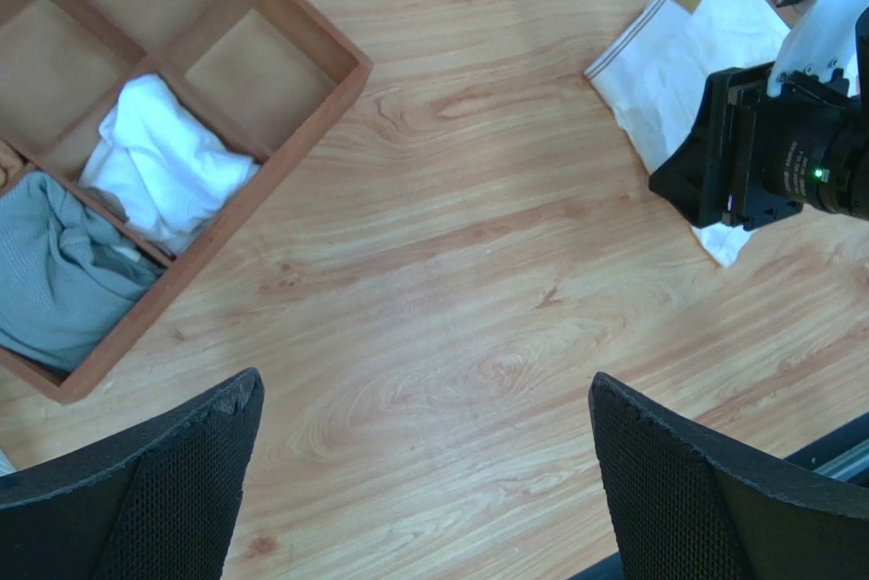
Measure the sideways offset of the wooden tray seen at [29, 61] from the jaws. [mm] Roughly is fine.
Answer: 234 mm to the left
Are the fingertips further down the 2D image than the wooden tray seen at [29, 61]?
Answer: yes
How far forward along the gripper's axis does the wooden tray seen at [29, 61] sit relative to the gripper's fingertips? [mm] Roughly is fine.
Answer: 236 mm
